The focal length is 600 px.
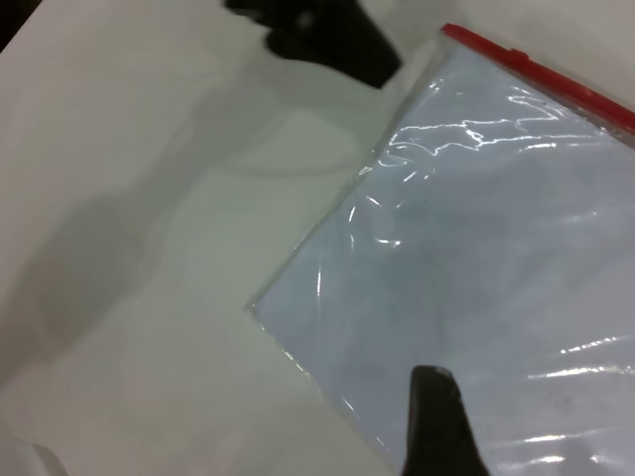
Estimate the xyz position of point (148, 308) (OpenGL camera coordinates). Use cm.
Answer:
(-12.3, -5.0, -45.6)

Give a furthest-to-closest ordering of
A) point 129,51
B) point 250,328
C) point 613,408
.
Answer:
1. point 129,51
2. point 250,328
3. point 613,408

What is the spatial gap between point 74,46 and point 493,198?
461mm

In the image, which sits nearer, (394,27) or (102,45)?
(394,27)

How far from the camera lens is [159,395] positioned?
423 millimetres

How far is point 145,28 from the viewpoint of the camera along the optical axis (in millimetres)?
570

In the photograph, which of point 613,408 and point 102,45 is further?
point 102,45

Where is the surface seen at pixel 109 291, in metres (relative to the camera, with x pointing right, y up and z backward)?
(-0.160, -0.038, -0.480)

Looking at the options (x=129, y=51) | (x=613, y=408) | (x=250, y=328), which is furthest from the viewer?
(x=129, y=51)

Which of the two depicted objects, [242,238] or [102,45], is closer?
[242,238]

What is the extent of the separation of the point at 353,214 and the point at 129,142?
0.24 m

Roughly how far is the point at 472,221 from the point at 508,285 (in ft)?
0.14

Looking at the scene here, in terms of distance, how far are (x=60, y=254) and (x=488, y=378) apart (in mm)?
372

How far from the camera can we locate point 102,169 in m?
0.53

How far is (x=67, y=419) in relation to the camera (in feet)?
1.49

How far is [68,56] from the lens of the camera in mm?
611

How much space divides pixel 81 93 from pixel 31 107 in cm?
6.9

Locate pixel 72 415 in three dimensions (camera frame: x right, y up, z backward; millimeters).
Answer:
(-178, -128, -453)

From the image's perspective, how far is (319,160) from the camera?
0.43 metres

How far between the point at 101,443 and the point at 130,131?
0.26 metres

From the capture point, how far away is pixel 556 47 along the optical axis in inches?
14.15

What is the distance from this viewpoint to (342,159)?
1.393 ft

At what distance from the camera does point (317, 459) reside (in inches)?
14.00
